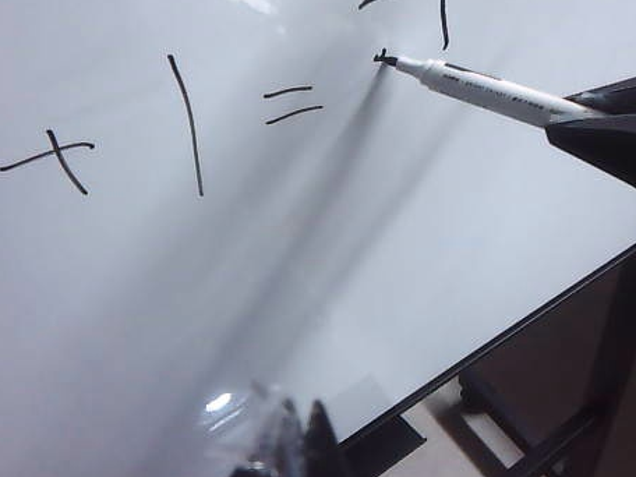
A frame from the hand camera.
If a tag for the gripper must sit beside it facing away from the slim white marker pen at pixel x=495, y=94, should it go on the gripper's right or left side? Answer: left
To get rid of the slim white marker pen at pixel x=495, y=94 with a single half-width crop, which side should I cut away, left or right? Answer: right
